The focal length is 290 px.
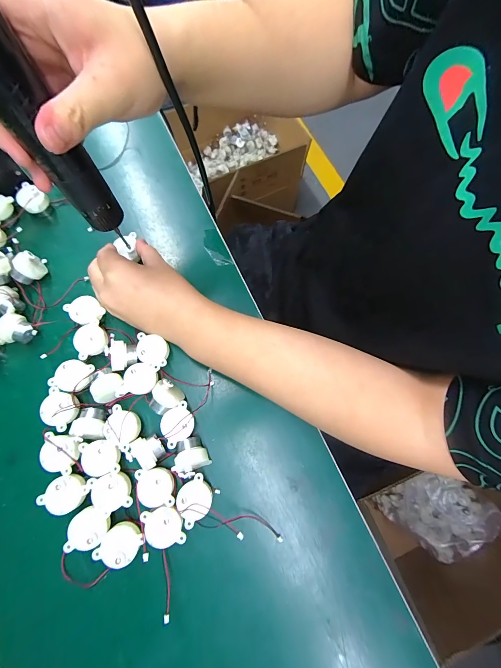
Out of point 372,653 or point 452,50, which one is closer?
point 452,50

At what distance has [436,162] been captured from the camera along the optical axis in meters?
0.24

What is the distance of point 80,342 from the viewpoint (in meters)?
0.30

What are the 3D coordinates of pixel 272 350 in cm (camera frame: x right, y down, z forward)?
(2.1, 1.5, 27.1)

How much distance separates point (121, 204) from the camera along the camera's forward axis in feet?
1.25

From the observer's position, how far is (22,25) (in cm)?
16.1

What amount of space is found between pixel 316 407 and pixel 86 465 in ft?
0.73

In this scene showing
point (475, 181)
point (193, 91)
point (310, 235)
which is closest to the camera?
point (475, 181)

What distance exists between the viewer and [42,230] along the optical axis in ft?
1.17

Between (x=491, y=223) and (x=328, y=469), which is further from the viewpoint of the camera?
(x=328, y=469)

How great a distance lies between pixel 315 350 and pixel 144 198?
12.02 inches

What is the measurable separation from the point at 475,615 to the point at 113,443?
78.7 cm

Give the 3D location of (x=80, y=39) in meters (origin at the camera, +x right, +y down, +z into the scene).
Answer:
(-0.103, -0.177, 0.172)

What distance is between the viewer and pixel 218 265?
14.32 inches

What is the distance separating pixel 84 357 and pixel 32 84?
22.2cm

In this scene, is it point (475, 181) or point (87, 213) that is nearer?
point (475, 181)

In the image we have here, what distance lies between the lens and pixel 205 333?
0.28 m

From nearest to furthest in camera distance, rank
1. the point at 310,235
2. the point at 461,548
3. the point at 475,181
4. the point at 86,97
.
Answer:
the point at 86,97 < the point at 475,181 < the point at 310,235 < the point at 461,548

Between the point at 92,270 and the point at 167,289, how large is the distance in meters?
0.09

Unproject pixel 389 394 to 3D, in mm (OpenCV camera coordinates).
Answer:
(120, 52, 246)

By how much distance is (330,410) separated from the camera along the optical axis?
0.26 m

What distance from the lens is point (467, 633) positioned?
548mm
